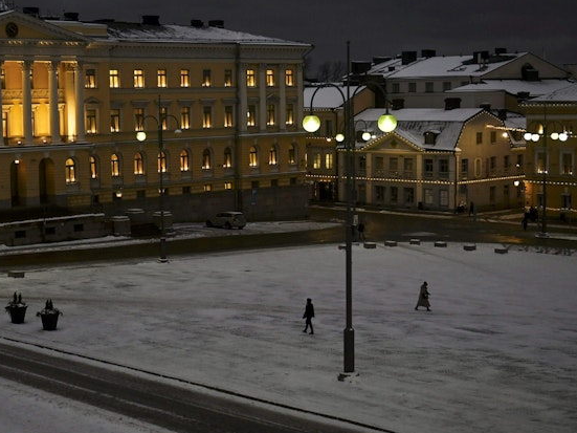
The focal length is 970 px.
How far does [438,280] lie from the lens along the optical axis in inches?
2071

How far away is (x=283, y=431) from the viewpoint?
25.9m

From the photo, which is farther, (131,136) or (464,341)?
(131,136)

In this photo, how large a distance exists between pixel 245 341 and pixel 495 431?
12.6 meters

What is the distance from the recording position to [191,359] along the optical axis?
33.6 m

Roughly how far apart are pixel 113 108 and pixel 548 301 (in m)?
43.1

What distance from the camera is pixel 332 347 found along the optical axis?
117 feet

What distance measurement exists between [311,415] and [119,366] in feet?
26.7

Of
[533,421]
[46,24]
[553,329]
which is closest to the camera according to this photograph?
[533,421]

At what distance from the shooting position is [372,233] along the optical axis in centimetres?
7797

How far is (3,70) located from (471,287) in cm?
3942

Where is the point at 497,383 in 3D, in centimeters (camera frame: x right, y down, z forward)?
(645, 516, 3107)

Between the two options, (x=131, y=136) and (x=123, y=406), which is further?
(x=131, y=136)

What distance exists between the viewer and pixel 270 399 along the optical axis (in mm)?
28742

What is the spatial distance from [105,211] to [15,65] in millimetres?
13457

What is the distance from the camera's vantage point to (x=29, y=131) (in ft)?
231

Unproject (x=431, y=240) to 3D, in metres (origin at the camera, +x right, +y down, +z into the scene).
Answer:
(10.35, 1.74, 72.28)

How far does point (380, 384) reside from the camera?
30.6m

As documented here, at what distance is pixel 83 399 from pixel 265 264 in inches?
1176

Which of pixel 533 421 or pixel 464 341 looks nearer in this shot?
pixel 533 421

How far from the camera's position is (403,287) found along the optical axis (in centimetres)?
4980

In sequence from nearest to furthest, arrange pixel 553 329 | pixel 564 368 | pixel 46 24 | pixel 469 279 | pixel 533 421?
pixel 533 421
pixel 564 368
pixel 553 329
pixel 469 279
pixel 46 24

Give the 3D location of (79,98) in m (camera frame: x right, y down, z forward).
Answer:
(-16.04, -9.08, 73.39)
